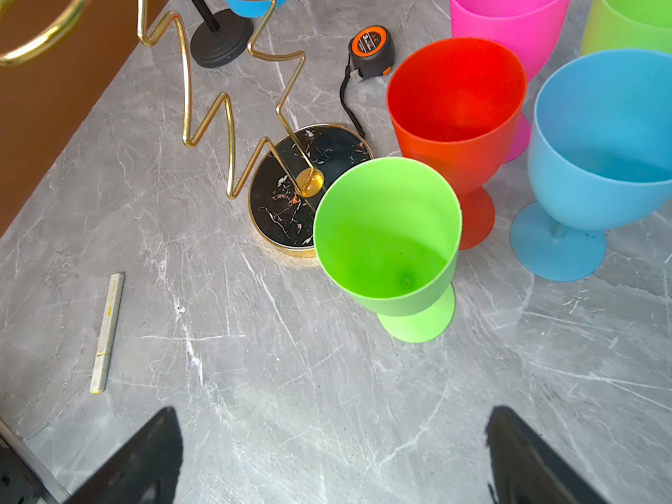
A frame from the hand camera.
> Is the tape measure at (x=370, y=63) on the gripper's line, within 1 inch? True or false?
false
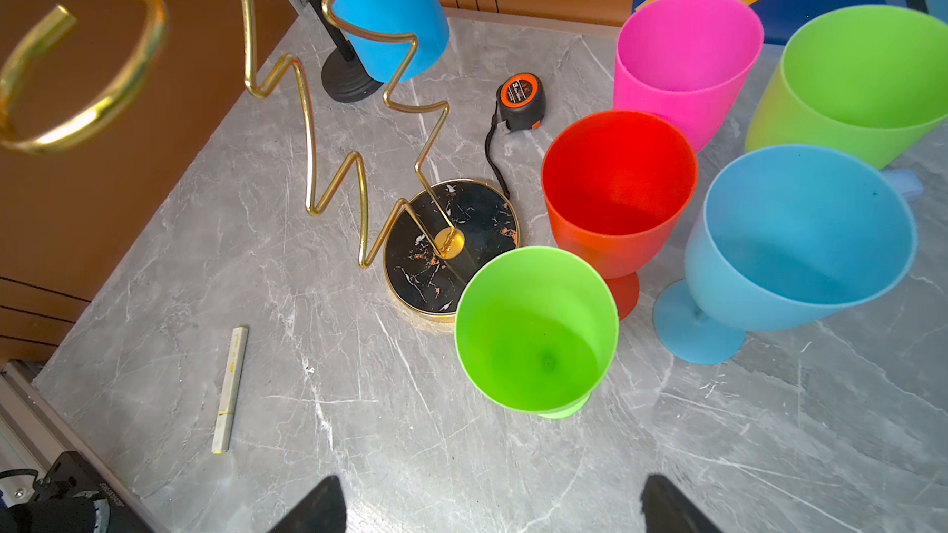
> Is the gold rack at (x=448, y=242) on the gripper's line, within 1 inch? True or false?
false
